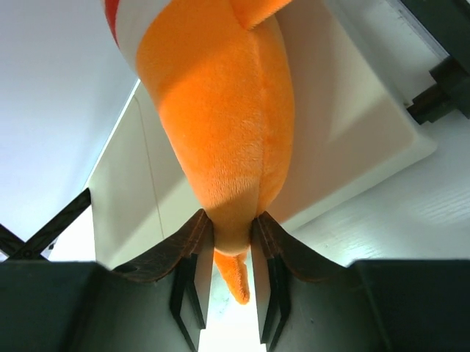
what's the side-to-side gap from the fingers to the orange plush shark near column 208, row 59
left by 0.3 inches
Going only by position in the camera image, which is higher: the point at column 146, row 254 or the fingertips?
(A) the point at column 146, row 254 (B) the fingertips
B
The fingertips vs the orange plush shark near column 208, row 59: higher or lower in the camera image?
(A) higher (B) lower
B
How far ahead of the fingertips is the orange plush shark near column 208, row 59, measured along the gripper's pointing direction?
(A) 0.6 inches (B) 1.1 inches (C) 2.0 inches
B
